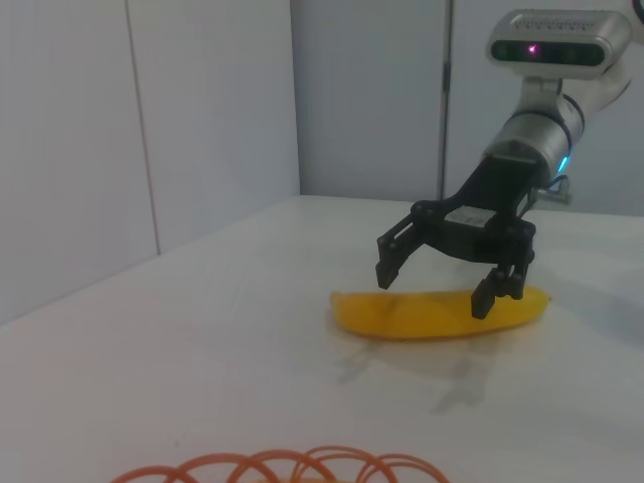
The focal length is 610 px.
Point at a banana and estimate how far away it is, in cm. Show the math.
Pixel: (403, 314)
Opposite edges: (335, 317), (544, 311)
Span in pixels = √((544 - 335)² + (317 - 311)²) = 209 px
Actual span ≈ 17.5 cm
Distance = focal length · actual span / span in pixels = 610 · 17.5 / 209 = 51.1 cm
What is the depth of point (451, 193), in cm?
94.1
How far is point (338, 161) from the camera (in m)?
0.992
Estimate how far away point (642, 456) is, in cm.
34.6
